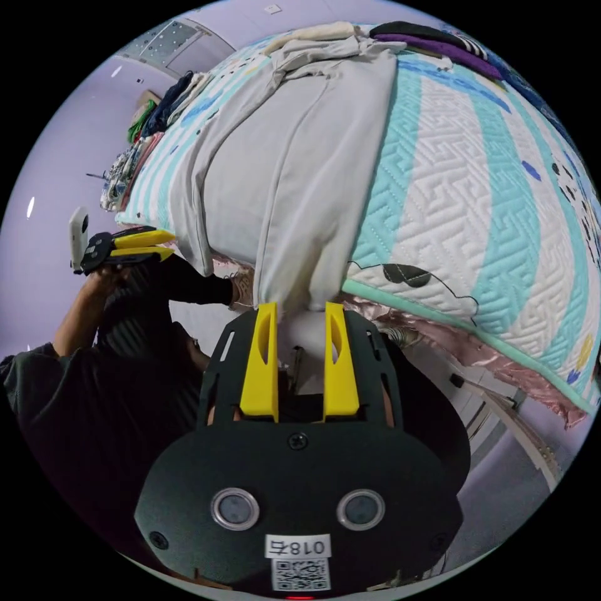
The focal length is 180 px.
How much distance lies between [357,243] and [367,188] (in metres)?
0.055

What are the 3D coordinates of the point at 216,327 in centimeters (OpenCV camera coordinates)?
(-53.2, 12.5, 102.2)

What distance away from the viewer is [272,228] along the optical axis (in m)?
0.185

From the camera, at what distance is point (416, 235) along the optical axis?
0.423ft

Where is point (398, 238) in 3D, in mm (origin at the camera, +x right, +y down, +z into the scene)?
(87, -62, 138)

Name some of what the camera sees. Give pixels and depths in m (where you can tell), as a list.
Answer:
- shirt (294, 175): 0.154 m
- pink satin skirt (476, 350)

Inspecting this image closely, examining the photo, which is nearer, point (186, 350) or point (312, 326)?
point (186, 350)

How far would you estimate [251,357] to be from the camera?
0.078 metres

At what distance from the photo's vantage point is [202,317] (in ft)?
3.572

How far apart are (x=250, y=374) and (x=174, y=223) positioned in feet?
1.356

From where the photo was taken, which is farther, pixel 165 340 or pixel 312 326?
pixel 312 326

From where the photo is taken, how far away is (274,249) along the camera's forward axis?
0.198 meters

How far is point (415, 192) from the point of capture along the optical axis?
4.64 inches

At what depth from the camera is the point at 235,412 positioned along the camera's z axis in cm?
5.7

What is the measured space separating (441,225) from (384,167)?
0.246 feet

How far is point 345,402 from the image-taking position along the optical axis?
6.1cm

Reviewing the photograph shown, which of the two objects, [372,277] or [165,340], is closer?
[372,277]

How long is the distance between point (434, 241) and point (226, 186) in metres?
0.263
